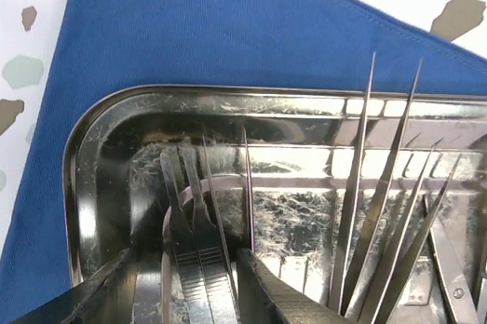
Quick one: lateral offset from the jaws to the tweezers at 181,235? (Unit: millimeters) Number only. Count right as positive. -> -3
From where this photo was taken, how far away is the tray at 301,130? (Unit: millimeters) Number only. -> 144
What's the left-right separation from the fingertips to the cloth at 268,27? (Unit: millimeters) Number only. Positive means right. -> 31
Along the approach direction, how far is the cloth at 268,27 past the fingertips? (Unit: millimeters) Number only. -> 53
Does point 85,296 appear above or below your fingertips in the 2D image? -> below
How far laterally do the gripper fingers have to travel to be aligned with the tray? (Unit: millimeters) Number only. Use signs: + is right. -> 46
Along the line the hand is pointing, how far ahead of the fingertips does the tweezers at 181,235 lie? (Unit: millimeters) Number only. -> 8
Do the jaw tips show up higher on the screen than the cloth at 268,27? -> no
